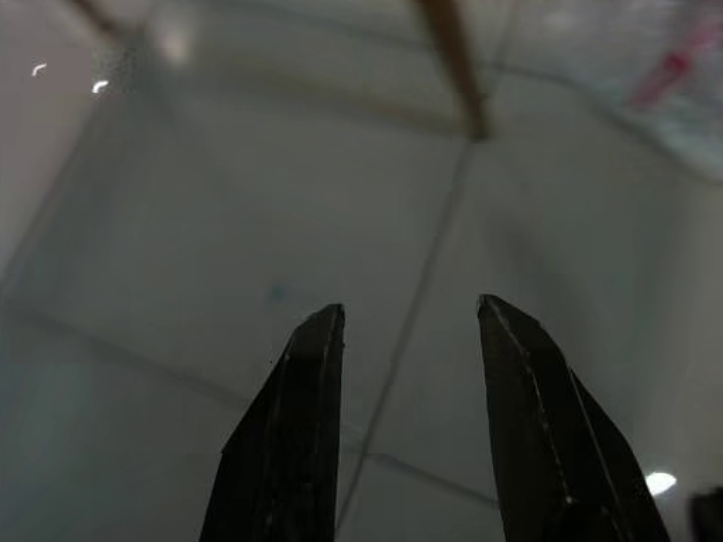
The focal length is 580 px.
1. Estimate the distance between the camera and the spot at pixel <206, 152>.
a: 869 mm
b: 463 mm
a
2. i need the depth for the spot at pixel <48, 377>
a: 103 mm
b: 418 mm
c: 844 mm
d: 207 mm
c
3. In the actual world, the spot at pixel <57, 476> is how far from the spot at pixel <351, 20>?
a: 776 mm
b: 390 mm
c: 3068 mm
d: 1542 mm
a
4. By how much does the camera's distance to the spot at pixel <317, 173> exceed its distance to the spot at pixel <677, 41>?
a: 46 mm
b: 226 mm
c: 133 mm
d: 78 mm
b
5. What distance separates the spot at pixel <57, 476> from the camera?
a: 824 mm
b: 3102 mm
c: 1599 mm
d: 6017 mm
a
